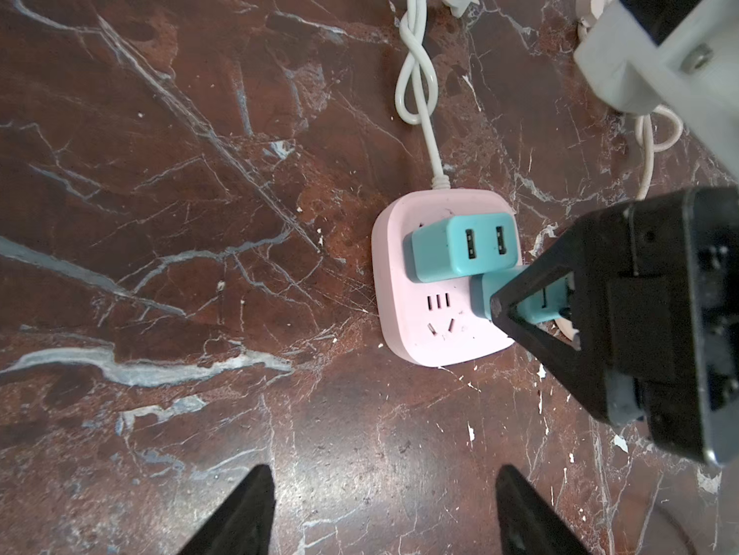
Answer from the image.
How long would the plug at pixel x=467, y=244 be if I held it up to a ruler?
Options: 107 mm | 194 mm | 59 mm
59 mm
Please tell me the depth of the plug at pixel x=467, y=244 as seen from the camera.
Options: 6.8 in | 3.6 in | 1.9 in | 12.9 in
6.8 in
